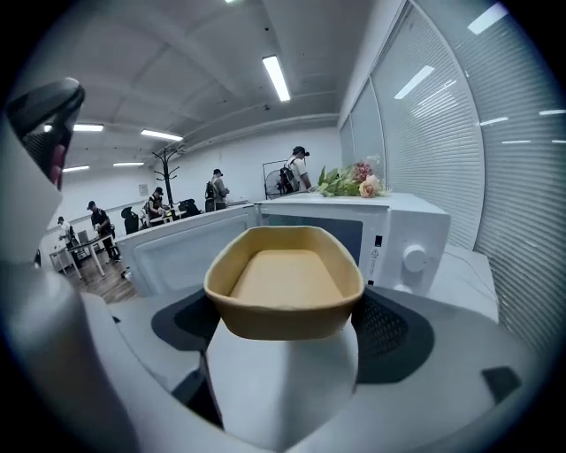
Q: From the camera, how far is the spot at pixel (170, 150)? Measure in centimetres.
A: About 413.7 centimetres.
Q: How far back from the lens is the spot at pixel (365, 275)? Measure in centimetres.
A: The camera is 27.5 centimetres from the spot at pixel (365, 275).
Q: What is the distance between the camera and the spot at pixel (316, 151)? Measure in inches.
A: Close to 148.4 inches.
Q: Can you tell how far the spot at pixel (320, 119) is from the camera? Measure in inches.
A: About 122.5 inches.
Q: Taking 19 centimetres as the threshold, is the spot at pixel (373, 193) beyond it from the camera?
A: yes
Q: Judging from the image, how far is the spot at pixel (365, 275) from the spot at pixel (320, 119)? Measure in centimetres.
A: Approximately 425.7 centimetres.
